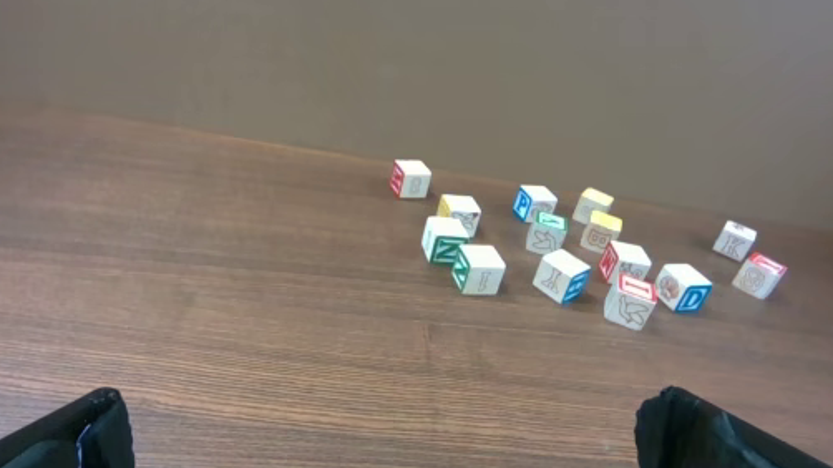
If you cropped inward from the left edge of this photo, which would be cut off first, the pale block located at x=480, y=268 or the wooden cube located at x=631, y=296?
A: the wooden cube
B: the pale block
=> B
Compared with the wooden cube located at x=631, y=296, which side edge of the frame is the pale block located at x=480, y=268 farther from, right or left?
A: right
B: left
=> A
